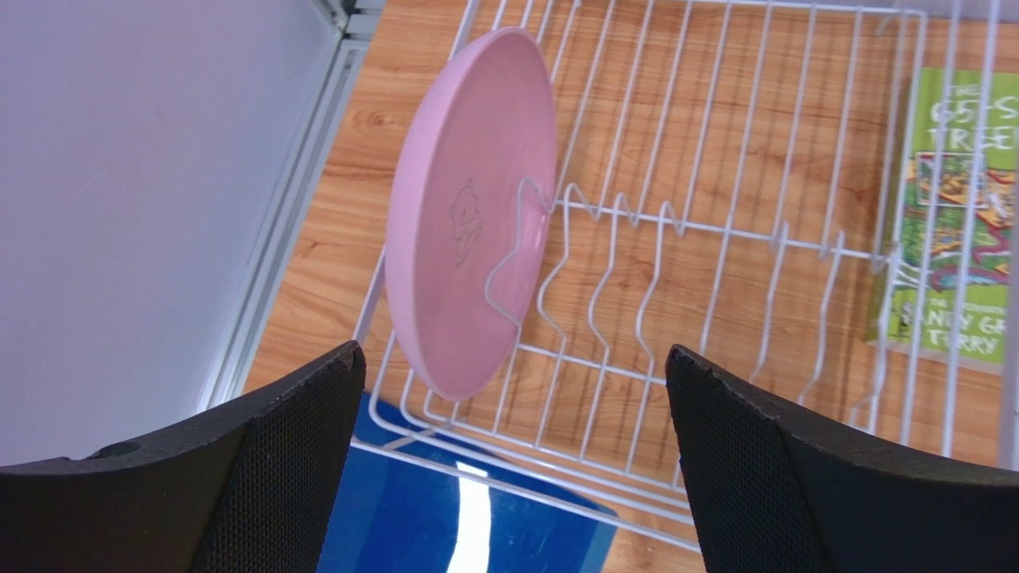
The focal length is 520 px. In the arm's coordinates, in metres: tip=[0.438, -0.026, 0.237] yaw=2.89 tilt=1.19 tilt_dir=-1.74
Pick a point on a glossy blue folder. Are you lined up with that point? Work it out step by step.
Glossy blue folder: at (478, 532)
Spot straight below the gripper: (573, 414)
Gap right in the image ≈ -0.065 m
Gap up in the image ≈ -0.079 m
Image right, in the arm's axes = (cos(yaw), sin(yaw)) = (cos(2.89), sin(2.89)) = (-0.969, 0.249)
Image up, in the arm's axes = (-sin(yaw), cos(yaw)) = (-0.249, -0.969)
Move = gap right × image right + gap up × image up = -0.065 × (-0.969, 0.249) + (-0.079) × (-0.249, -0.969) = (0.083, 0.060) m
Target = tip + move = (0.438, -0.026) + (0.083, 0.060) = (0.521, 0.034) m
Distance to move = √(0.083² + 0.060²) = 0.102 m
Lined up (within 0.02 m)? 0.102 ≥ 0.02, so no
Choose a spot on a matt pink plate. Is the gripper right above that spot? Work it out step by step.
Matt pink plate: at (466, 204)
Spot straight below the gripper: (573, 414)
Gap right in the image ≈ -0.047 m
Gap up in the image ≈ 0.103 m
Image right, in the arm's axes = (cos(yaw), sin(yaw)) = (cos(2.89), sin(2.89)) = (-0.969, 0.249)
Image up, in the arm's axes = (-sin(yaw), cos(yaw)) = (-0.249, -0.969)
Move = gap right × image right + gap up × image up = -0.047 × (-0.969, 0.249) + 0.103 × (-0.249, -0.969) = (0.020, -0.112) m
Target = tip + move = (0.438, -0.026) + (0.020, -0.112) = (0.458, -0.138) m
Distance to move = √(0.020² + (-0.112)²) = 0.114 m
Lined up (within 0.02 m)? 0.114 ≥ 0.02, so no
